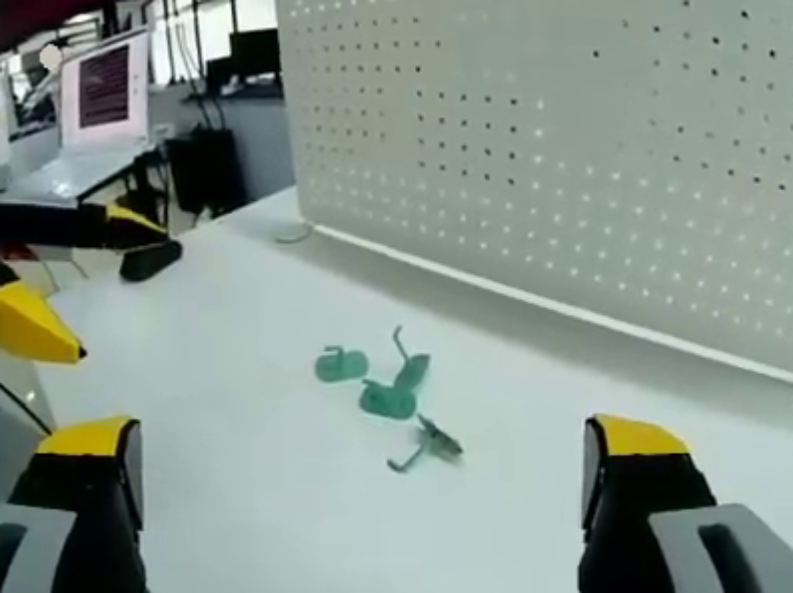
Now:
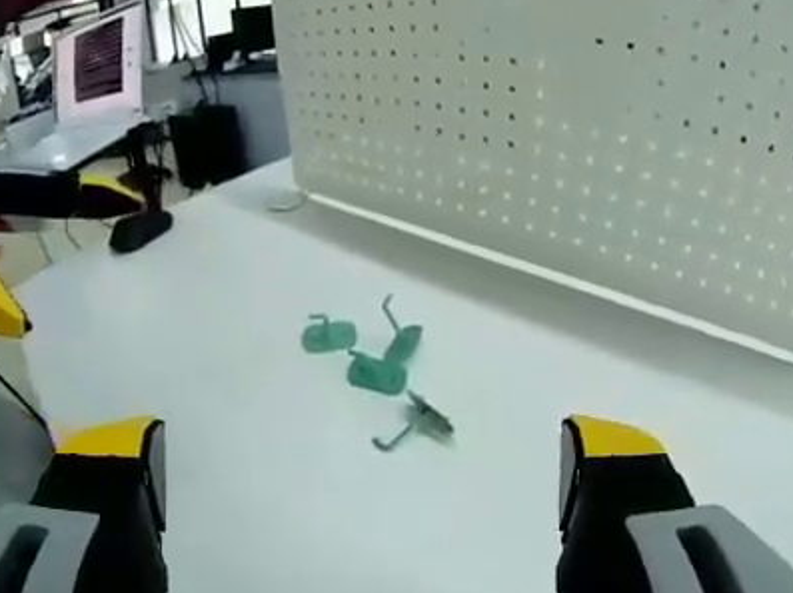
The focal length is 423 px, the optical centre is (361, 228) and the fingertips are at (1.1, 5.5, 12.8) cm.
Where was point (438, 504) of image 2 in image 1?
[450, 520]
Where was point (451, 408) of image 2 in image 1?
[459, 431]
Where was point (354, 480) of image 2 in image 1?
[365, 501]
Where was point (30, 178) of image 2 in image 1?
[57, 211]
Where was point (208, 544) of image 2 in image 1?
[216, 561]
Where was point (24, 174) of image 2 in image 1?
[51, 207]
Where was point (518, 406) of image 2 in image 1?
[526, 426]
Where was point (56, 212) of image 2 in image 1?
[82, 243]
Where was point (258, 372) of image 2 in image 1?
[273, 400]
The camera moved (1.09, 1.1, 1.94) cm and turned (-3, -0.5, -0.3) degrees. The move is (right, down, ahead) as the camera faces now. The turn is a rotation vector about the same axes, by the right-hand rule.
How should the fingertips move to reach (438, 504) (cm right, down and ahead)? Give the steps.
In image 1: (450, 520)
Lens distortion: too large to triangulate
Depth ≈ 20.5 cm
Right of the camera ≈ 4.4 cm
Down from the camera ≈ 16.0 cm
From the fingertips = (right, down, depth) - fingertips = (4.4, 16.0, 20.5) - (1.1, 5.5, 12.8) = (3.3, 10.5, 7.7) cm
Between the fingers? no
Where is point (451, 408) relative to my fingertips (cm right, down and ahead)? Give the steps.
In image 1: (459, 431)
Lens distortion: too large to triangulate
Depth ≈ 26.9 cm
Right of the camera ≈ 6.2 cm
Down from the camera ≈ 12.4 cm
From the fingertips = (right, down, depth) - fingertips = (6.2, 12.4, 26.9) - (1.1, 5.5, 12.8) = (5.1, 6.9, 14.1) cm
Between the fingers? no
